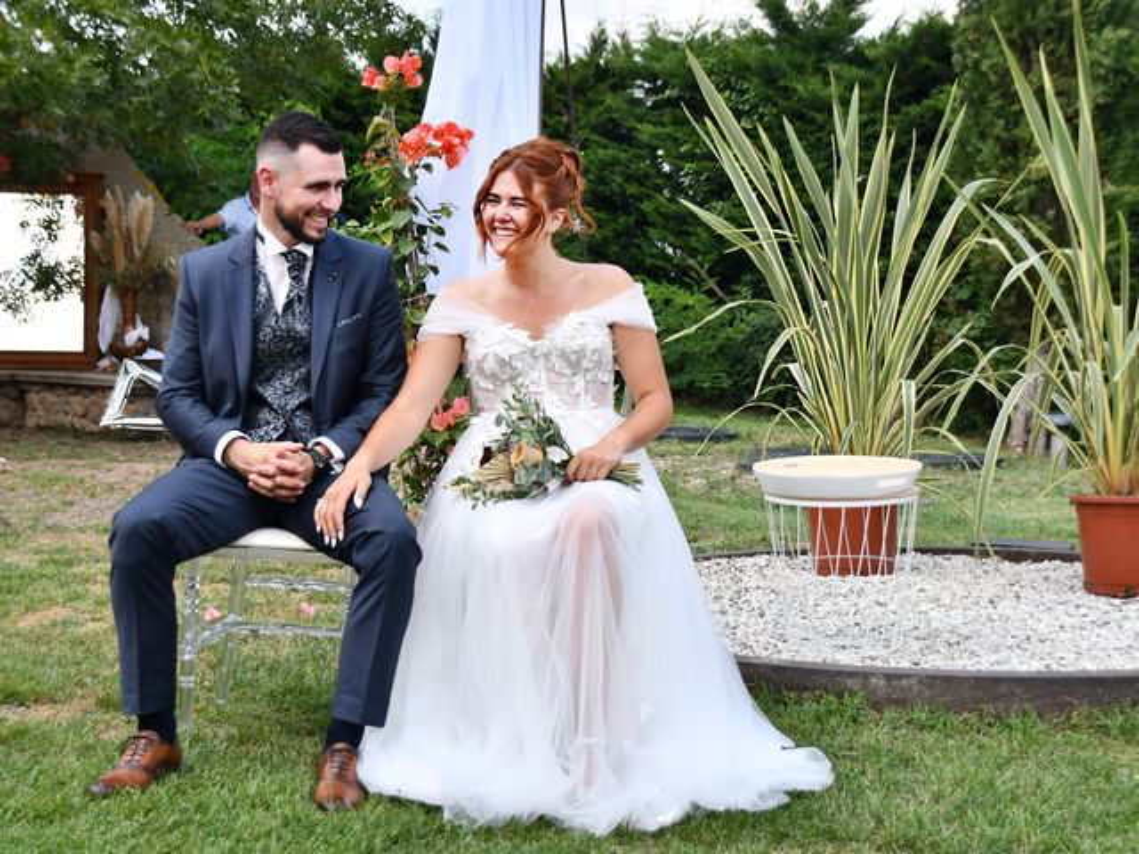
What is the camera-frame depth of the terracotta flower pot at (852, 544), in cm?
454.7
